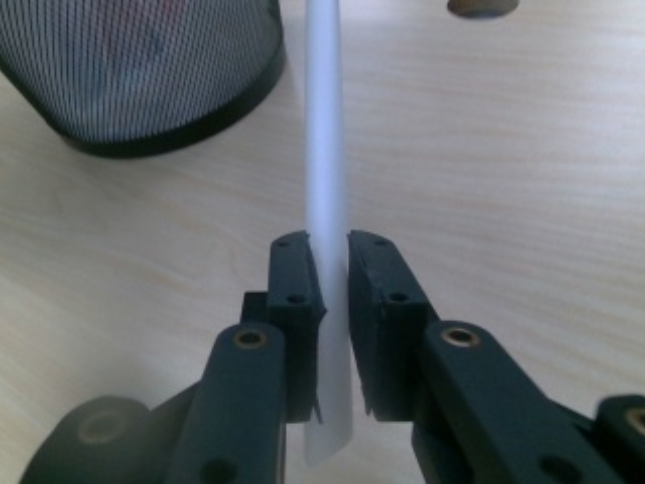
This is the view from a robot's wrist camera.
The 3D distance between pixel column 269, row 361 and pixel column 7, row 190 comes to 12 inches.
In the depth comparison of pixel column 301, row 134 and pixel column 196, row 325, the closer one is pixel column 196, row 325.
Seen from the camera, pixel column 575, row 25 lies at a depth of 12 inches.
